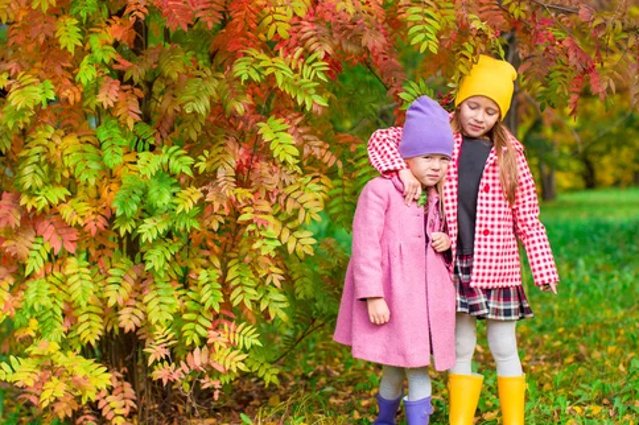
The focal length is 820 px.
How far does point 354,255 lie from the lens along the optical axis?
3398 millimetres

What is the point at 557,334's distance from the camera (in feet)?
18.3

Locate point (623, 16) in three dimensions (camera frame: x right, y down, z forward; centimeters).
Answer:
(131, -84, 353)

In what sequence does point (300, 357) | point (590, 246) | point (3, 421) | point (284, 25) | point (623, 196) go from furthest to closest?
point (623, 196) → point (590, 246) → point (300, 357) → point (3, 421) → point (284, 25)

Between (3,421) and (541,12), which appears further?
(3,421)

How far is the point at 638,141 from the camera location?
23.5 m

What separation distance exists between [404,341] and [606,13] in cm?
164

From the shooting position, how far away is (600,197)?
76.5 ft

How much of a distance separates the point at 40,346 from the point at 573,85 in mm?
2638

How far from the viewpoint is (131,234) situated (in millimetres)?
3773

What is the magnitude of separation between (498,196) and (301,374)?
2031 mm

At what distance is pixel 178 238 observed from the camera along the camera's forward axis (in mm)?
3709

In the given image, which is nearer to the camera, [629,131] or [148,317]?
[148,317]

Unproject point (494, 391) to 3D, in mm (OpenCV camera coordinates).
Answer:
(974, 996, 4550)

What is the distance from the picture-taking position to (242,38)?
3.39m

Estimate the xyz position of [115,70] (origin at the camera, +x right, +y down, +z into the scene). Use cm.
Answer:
(-94, -66, 377)

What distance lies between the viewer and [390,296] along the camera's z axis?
3.40 metres

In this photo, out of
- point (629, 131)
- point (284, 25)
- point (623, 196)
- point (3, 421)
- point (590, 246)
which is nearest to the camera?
point (284, 25)

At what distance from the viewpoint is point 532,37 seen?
11.9 ft

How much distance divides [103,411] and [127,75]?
1543mm

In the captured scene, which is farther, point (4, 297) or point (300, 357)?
point (300, 357)

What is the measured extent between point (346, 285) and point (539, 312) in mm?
3118

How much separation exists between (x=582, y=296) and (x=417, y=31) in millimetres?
3902
